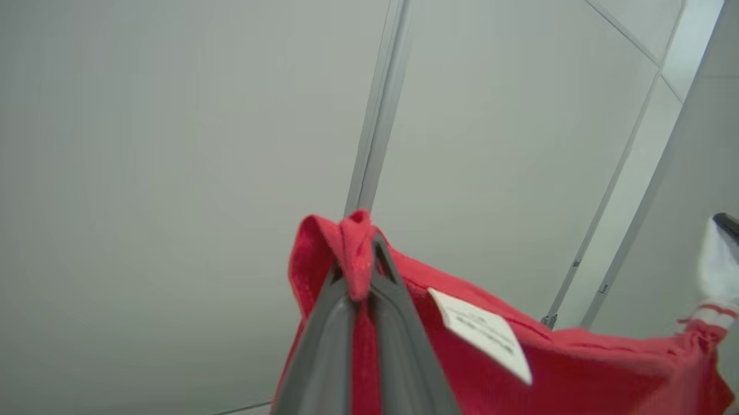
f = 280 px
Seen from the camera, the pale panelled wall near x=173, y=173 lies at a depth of 0.27 m.
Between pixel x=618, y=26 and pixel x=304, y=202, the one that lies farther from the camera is pixel x=618, y=26.
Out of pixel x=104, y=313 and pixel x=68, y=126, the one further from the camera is pixel x=104, y=313.
